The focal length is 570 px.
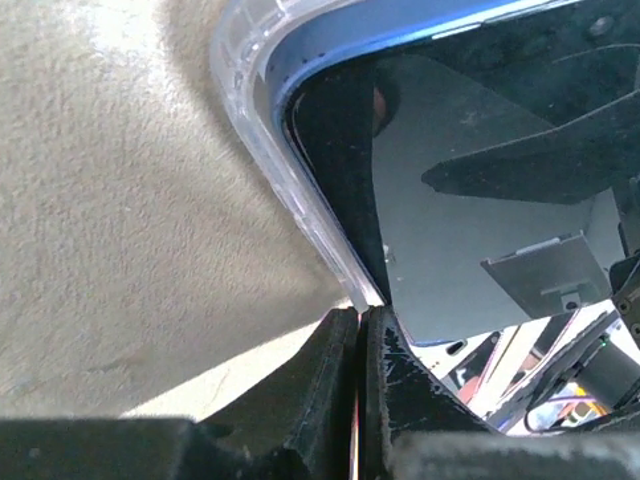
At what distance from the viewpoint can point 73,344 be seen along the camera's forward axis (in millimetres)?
100

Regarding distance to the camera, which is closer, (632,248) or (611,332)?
(632,248)

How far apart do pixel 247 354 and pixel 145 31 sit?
0.288 feet

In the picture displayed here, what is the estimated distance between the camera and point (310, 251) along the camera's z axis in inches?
5.06

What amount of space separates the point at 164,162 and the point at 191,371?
0.06 metres

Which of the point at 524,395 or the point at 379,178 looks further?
the point at 524,395

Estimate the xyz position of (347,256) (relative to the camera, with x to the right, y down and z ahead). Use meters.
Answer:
(0.007, 0.004, 0.130)

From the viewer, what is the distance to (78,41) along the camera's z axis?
6.7 cm

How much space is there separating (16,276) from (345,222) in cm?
5.7

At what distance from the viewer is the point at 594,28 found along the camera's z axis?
7.9 cm

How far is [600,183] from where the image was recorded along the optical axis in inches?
4.59

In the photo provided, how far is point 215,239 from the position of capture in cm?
10.5

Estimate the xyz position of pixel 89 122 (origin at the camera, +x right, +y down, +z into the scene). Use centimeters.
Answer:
(-2.9, -1.5, 7.5)

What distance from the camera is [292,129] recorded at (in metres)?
0.09

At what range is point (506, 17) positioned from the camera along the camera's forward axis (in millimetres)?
75

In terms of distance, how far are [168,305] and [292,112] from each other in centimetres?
4.5

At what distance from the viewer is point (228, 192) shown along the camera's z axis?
0.10m

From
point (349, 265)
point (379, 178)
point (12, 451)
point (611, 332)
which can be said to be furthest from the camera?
point (611, 332)

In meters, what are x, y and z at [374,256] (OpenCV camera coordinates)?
(0.013, 0.004, 0.128)

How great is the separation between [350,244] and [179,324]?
38 millimetres

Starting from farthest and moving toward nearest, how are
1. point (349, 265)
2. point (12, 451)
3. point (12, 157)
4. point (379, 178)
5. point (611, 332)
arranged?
point (611, 332)
point (349, 265)
point (379, 178)
point (12, 157)
point (12, 451)

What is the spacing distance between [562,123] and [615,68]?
14 millimetres

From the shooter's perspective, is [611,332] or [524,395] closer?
[524,395]
